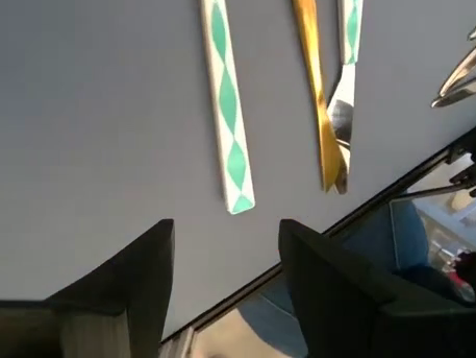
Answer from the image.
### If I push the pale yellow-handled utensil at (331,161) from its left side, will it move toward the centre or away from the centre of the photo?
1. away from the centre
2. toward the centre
1

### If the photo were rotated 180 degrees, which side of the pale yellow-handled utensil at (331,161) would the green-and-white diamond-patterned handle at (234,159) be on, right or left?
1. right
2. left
1

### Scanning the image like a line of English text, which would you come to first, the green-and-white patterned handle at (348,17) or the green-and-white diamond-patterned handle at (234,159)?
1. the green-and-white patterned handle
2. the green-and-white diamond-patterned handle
2

